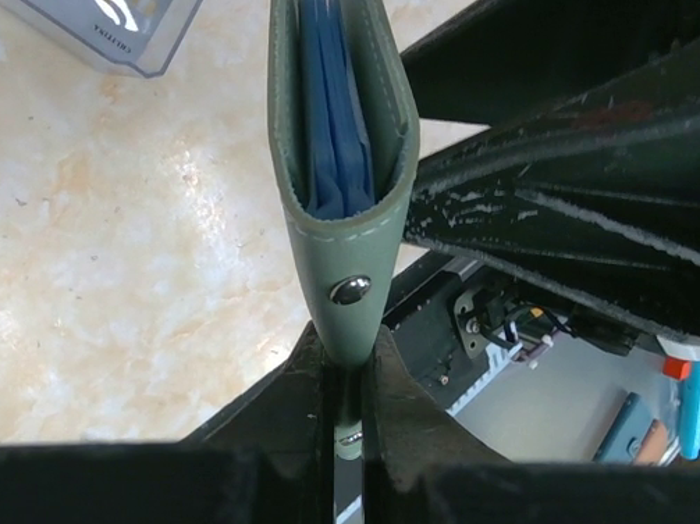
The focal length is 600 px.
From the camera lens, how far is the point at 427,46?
0.465 ft

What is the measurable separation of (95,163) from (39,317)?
0.085 metres

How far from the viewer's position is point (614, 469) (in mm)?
33

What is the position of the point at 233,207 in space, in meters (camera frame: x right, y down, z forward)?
(-0.071, -0.033, 0.364)

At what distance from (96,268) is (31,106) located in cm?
8.8

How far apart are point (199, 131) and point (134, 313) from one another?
0.110 m

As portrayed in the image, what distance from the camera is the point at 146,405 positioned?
360 millimetres

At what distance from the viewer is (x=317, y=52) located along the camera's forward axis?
109 mm

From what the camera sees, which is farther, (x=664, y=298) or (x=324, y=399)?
(x=664, y=298)

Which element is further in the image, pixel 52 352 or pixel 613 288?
pixel 52 352

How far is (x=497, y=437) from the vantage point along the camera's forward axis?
610 mm

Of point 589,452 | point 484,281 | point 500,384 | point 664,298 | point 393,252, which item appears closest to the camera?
point 393,252

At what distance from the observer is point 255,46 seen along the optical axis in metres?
0.347

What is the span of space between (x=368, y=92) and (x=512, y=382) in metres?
0.543

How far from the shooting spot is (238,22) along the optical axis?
33.7 cm

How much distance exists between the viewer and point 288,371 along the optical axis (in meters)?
0.108

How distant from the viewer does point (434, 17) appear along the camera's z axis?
0.426 metres

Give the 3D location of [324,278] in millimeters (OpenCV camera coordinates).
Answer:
(-4, 3, 91)

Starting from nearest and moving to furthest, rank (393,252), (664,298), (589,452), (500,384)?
(393,252) → (664,298) → (500,384) → (589,452)

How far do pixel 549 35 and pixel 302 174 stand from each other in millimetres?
76

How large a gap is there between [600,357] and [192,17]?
59.8 cm

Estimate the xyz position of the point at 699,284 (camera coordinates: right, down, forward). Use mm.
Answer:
(73, 5, 126)

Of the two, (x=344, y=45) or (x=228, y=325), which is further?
(x=228, y=325)
